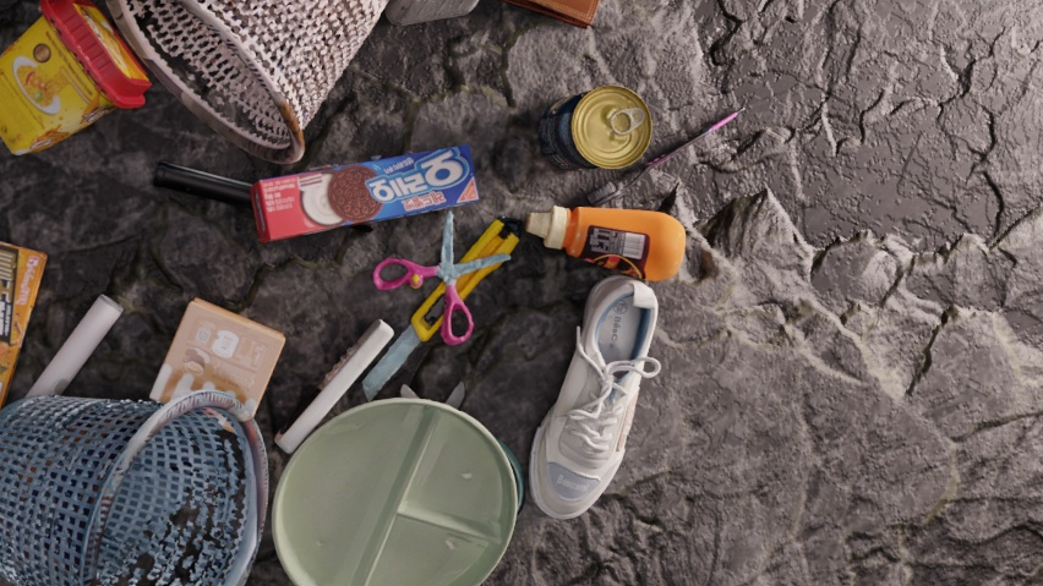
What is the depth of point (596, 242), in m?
1.050
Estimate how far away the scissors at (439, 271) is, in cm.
107.3
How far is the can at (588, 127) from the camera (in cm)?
105.7
